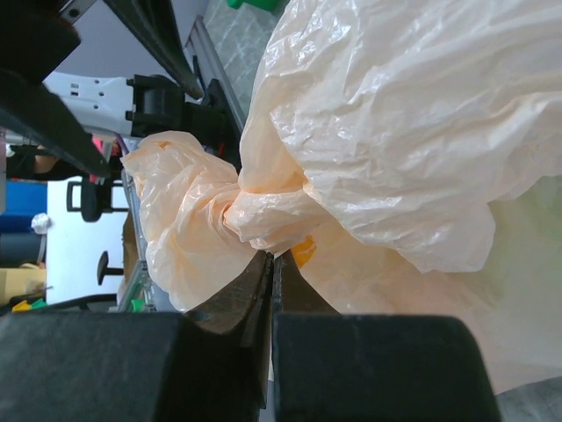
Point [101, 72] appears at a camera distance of 0.717 meters.
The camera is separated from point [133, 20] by 0.161 meters.
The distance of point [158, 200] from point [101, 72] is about 0.704 meters.
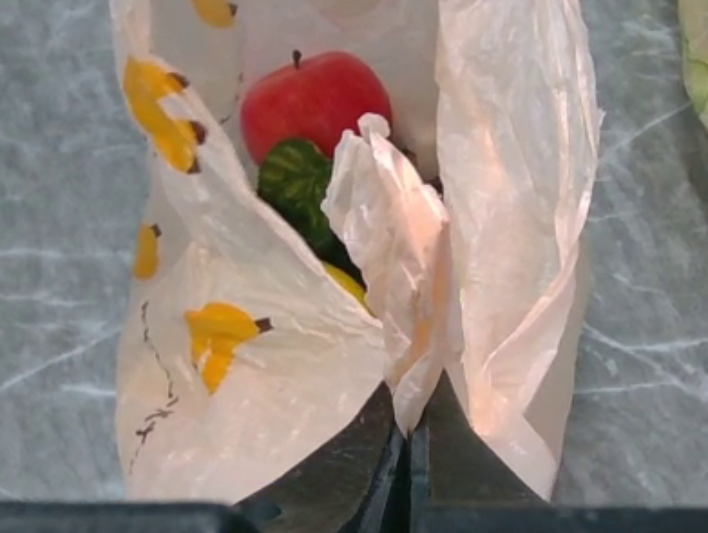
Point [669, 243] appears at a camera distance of 0.377 meters.
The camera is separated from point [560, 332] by 0.195 meters.
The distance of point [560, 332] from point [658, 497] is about 0.191 meters.
